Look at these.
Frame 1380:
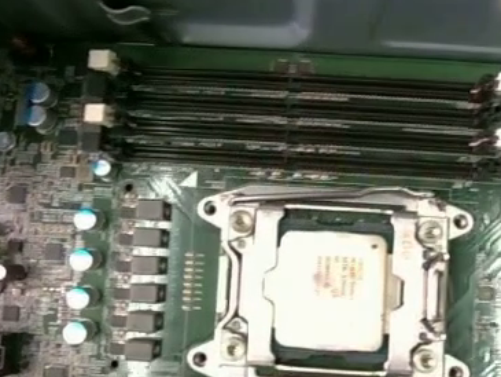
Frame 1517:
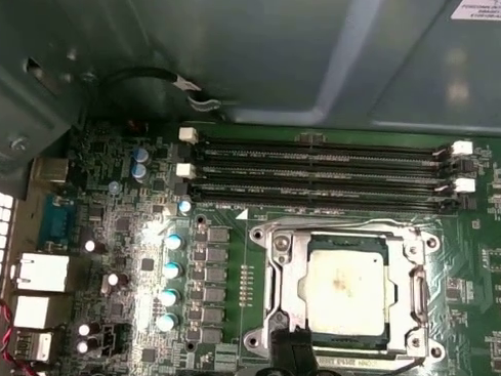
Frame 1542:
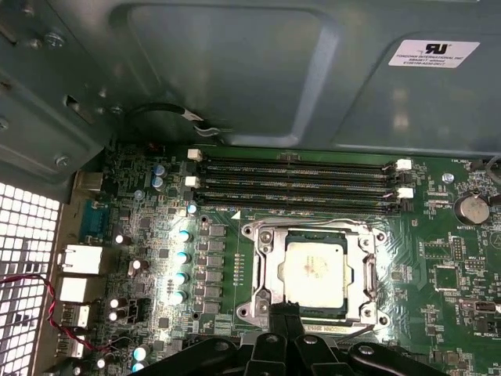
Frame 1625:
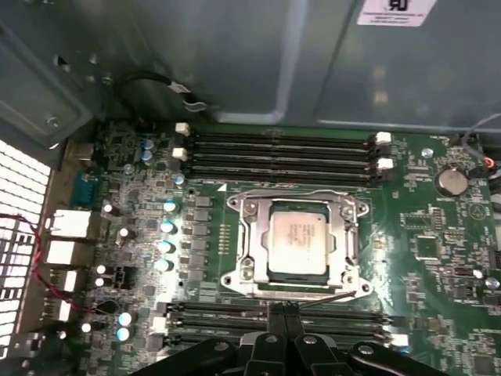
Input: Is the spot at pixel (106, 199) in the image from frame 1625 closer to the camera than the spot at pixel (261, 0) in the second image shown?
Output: No
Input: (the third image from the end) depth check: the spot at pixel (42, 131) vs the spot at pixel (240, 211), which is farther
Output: The spot at pixel (240, 211)
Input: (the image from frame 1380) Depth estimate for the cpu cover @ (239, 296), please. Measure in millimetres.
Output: Approximately 197 mm
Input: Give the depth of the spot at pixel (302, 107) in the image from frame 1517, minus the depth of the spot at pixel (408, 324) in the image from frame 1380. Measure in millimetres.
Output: 31 mm
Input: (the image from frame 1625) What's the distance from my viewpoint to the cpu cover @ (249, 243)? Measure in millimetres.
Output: Approximately 215 mm
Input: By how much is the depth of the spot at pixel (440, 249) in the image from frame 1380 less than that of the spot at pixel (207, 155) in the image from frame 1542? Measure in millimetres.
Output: 33 mm
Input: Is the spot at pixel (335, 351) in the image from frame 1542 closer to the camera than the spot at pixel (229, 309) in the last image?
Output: Yes
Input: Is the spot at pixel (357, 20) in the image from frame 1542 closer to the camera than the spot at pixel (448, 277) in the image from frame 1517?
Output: Yes
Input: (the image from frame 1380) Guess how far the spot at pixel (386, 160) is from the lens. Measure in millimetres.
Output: Approximately 202 mm
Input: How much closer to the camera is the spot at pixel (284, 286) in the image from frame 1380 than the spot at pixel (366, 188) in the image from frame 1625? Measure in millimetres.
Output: 36 mm
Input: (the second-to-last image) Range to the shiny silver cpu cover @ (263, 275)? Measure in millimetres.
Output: Approximately 210 mm
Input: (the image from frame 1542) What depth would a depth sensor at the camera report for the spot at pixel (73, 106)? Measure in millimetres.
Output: Approximately 152 mm
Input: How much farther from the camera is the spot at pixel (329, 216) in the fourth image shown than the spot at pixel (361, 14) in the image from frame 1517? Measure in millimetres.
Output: 77 mm
